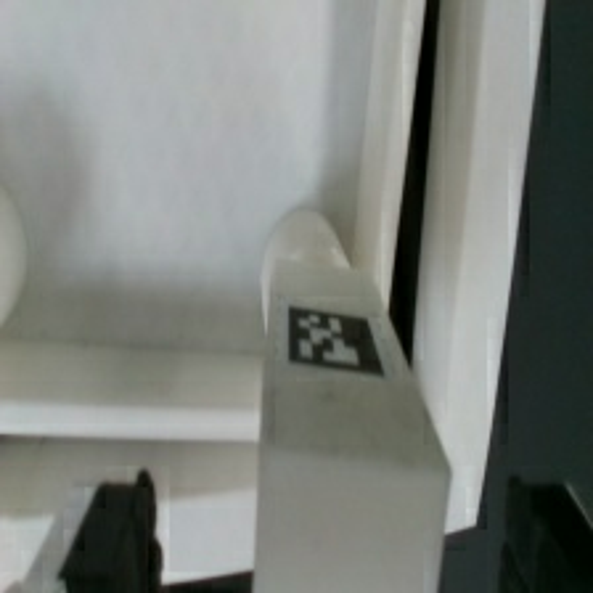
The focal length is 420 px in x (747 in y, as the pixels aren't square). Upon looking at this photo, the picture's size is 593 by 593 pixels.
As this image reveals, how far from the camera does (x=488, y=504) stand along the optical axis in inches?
8.32

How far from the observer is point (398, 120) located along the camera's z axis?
6.01 inches

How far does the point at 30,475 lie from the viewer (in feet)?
0.470

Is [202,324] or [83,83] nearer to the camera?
[83,83]

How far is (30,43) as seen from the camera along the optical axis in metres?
0.134

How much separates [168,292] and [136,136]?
0.109 ft

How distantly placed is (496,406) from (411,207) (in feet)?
0.246

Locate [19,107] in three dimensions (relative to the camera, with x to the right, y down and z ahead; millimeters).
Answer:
(-92, -34, 137)

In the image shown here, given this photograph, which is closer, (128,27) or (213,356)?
(128,27)

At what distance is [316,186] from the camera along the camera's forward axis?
158 millimetres

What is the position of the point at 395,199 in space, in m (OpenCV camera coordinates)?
(0.034, -0.018, 0.148)

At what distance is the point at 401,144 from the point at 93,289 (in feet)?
0.377

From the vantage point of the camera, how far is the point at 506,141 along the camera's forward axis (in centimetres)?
14.1

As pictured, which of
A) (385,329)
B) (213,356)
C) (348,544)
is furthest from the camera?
(213,356)

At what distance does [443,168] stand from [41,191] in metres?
0.138

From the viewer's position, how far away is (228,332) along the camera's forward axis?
16.3 centimetres

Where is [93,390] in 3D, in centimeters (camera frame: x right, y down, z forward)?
(-6.9, 1.9, 14.1)

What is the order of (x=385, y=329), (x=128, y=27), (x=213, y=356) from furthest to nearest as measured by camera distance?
(x=213, y=356), (x=128, y=27), (x=385, y=329)

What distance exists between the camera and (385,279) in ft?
0.464

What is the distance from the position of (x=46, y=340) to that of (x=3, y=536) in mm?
39

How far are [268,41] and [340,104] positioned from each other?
0.094ft

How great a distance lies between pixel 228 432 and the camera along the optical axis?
0.144 meters
